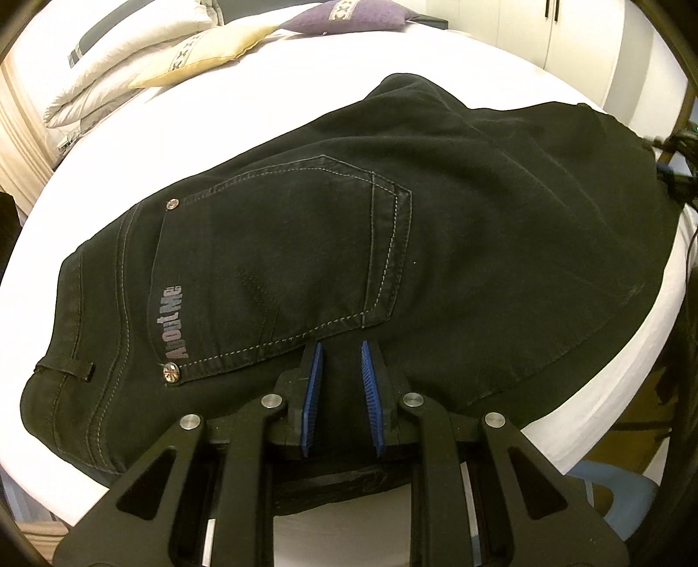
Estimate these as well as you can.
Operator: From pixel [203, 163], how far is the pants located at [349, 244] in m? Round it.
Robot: 0.34 m
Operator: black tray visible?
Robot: no
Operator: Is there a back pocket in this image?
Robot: yes
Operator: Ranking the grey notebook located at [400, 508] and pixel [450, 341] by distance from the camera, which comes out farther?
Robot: not in the image
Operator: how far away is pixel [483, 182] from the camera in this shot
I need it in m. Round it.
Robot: 0.15 m
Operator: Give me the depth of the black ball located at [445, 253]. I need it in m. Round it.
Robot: not found
